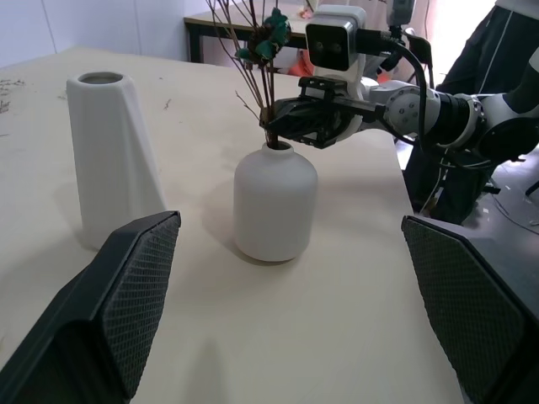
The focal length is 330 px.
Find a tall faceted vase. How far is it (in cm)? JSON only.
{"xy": [120, 191], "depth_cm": 26.4}
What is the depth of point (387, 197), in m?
0.42
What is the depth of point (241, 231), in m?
0.29
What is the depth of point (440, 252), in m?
0.08
